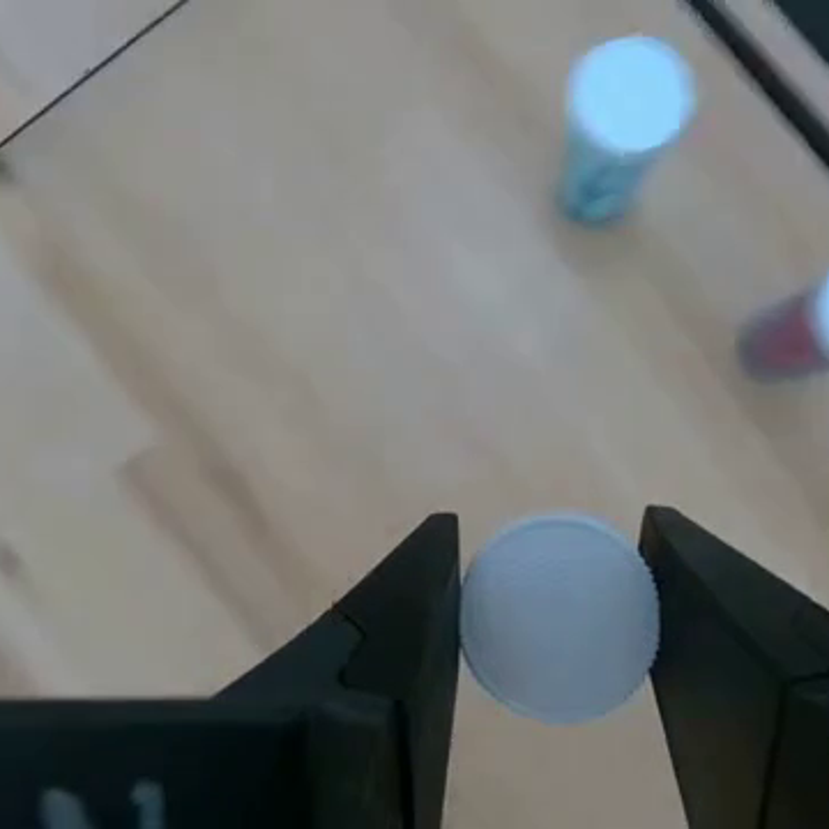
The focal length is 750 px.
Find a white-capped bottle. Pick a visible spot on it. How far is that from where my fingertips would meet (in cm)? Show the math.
Where the fingertips would meet: at (539, 545), depth: about 10.9 cm
White-capped bottle: at (556, 620), depth: about 9.3 cm
Forward = object depth - fingertip depth = 9.3 - 10.9 = -1.6 cm
Right of the fingertips: about 0.1 cm
Down from the fingertips: about 0.7 cm
Straight-line distance = sqrt(forward^2 + right^2 + down^2) = sqrt((-1.6)^2 + 0.1^2 + 0.7^2) = 1.7 cm
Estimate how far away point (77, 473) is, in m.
0.271
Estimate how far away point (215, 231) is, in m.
0.228
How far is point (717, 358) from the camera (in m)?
0.220
